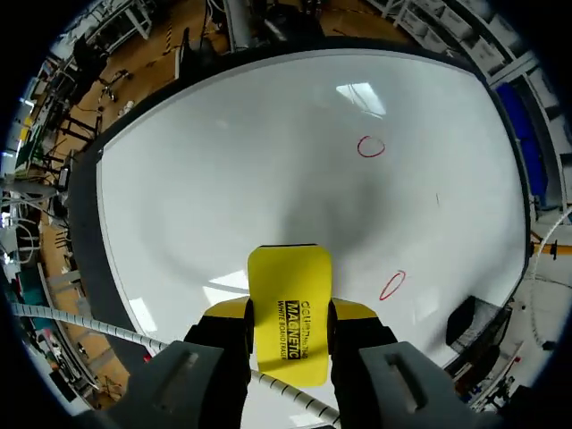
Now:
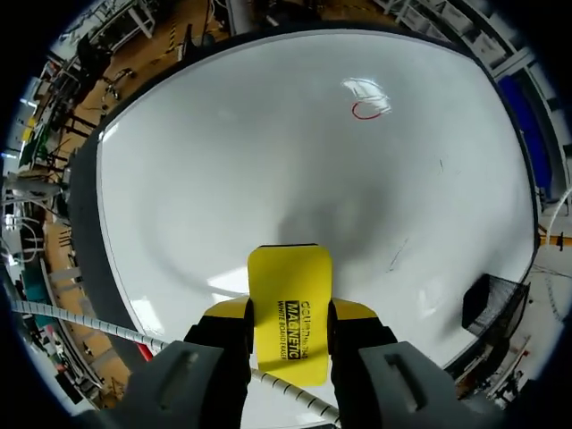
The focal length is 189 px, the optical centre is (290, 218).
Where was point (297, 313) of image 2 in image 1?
moved
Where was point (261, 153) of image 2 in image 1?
[266, 172]
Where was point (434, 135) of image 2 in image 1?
[431, 149]
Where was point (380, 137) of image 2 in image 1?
[379, 154]
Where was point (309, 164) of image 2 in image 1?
[313, 183]
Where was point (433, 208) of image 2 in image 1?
[427, 220]
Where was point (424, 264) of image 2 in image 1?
[417, 272]
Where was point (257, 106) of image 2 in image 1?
[261, 124]
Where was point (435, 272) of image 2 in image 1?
[427, 277]
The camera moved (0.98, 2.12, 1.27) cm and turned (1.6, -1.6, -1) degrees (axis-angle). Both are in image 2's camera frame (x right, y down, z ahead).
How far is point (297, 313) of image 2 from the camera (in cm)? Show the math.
Match in image 1: it moved, so can't triangulate
Depth by eye ≈ 9.2 cm
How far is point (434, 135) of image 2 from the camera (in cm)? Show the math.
Match in image 1: (431, 149)
Lens distortion: too large to triangulate
Depth by eye ≈ 16.4 cm
